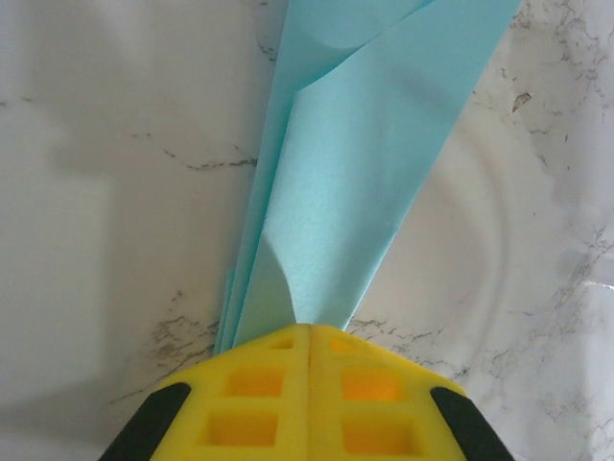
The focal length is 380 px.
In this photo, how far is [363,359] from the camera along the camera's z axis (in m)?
0.072

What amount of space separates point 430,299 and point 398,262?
0.023 m

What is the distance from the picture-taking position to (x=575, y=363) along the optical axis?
226 millimetres

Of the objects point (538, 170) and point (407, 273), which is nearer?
point (407, 273)

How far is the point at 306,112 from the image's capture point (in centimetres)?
8.1

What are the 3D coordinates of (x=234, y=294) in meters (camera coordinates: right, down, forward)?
(-0.015, 0.014, 0.080)

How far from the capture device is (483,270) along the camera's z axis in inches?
5.63

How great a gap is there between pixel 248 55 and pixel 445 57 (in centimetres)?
6.1

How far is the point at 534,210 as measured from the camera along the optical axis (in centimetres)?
16.2

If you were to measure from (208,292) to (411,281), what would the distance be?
6.6 centimetres

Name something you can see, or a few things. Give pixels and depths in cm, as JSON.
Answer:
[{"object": "paper plane", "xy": [355, 173], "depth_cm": 9.2}]

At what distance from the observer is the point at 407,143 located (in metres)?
0.102

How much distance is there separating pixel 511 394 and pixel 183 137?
187 mm

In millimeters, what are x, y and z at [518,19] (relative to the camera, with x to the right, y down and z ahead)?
(76, -74, 132)

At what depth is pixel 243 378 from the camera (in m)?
0.071

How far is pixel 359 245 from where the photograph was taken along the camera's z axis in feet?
0.320

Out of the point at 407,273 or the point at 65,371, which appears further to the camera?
the point at 407,273

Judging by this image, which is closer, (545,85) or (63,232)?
(63,232)
